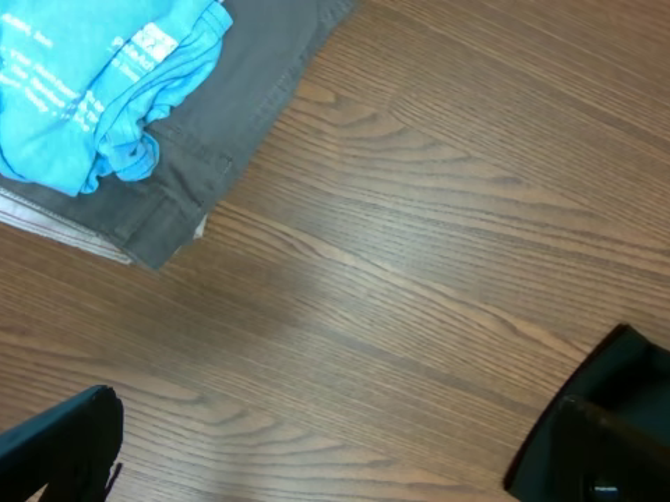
Which side of the image has the light blue garment at (38, 78) in it, right or left?
a: left
b: right

a: left

If every pixel's y were replaced by height minus y, which side would the grey garment at (144, 215) land on, left or right?
a: left
b: right

a: left

